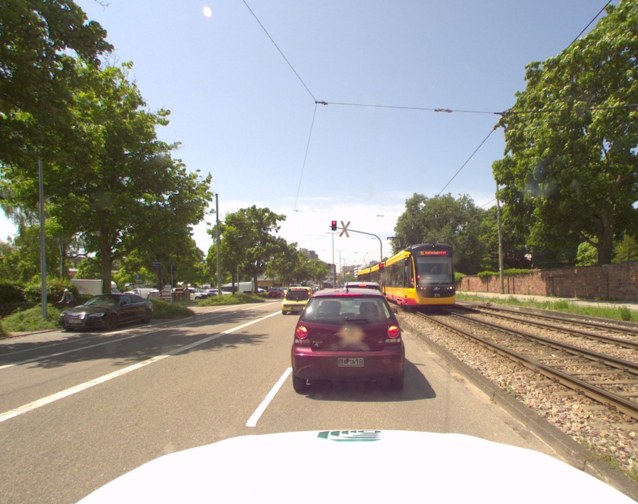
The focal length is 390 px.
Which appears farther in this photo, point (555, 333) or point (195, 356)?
point (555, 333)

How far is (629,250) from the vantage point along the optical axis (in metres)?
73.7

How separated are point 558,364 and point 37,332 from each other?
17.1 meters

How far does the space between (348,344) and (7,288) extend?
24.5 meters

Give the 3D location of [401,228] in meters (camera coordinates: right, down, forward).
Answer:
(16.19, -4.37, 74.36)

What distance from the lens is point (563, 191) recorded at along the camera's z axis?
786 inches

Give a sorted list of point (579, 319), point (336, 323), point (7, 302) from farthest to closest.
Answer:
point (7, 302) > point (579, 319) > point (336, 323)

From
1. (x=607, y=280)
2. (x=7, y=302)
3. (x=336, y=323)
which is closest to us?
(x=336, y=323)

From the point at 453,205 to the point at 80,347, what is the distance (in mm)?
65406

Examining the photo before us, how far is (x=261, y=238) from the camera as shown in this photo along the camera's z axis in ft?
167

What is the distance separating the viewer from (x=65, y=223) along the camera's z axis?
1948 cm

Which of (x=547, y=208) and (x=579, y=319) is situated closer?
(x=579, y=319)

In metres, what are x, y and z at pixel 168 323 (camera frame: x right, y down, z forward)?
(-7.03, 3.37, 18.72)

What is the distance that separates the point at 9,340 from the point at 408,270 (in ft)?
54.6

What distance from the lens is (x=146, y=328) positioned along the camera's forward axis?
1652 centimetres

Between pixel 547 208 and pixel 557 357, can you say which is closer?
pixel 557 357

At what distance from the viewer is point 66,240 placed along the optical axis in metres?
25.0

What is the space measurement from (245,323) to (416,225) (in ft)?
193

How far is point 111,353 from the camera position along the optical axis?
31.1 feet

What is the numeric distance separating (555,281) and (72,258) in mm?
33969

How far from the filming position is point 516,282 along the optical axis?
33.3 metres

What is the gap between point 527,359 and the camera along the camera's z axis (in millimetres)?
6781

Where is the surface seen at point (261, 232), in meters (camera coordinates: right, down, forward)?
(-7.36, -2.38, 52.24)
